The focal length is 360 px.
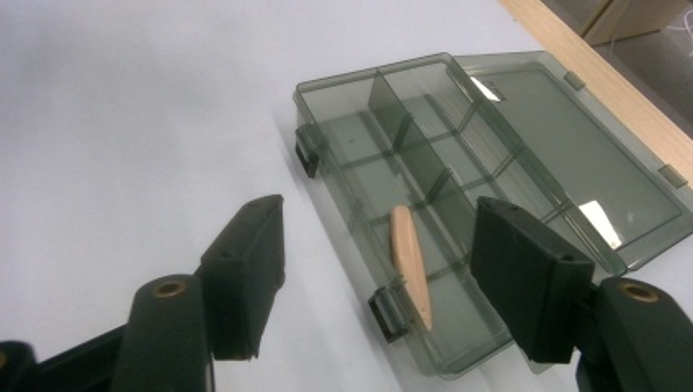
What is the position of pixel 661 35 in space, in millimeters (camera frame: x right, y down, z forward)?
(1356, -692, 1521)

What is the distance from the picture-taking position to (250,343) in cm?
7.2

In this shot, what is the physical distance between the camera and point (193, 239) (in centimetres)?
21.8

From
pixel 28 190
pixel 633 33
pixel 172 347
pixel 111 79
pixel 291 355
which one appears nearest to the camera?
pixel 172 347

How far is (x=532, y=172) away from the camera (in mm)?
242

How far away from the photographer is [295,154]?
0.853ft

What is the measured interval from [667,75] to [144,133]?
1857mm

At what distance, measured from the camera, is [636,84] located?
4.402 ft

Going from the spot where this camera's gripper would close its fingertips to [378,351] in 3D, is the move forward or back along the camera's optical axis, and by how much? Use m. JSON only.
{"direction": "forward", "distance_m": 0.087}

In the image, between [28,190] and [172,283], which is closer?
[172,283]

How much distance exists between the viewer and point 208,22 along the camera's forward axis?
320 millimetres

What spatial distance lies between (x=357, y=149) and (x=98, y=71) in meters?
0.211

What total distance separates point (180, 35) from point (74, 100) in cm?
10.2

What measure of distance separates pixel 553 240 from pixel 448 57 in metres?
0.238

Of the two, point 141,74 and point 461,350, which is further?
point 141,74

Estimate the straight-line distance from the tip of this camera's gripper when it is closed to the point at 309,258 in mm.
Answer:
118

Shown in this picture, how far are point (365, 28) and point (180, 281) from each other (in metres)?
0.334

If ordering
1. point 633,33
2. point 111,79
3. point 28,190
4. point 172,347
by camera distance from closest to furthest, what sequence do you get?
point 172,347, point 28,190, point 111,79, point 633,33

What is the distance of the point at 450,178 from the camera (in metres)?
0.218

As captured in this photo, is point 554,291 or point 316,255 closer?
point 554,291

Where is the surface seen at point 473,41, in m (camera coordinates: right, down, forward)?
(0.129, -0.156, 0.357)

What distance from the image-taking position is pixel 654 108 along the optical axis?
1.188 feet

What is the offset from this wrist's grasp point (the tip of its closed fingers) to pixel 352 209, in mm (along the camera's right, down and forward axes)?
(-5, 2, 96)

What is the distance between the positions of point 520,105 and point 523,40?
0.113m

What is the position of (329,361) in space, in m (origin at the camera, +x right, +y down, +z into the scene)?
(-0.009, 0.091, 0.194)

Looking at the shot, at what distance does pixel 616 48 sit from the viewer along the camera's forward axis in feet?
4.679

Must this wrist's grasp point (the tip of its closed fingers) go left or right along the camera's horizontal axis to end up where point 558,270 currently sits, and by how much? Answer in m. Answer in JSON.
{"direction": "right", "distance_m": 0.032}
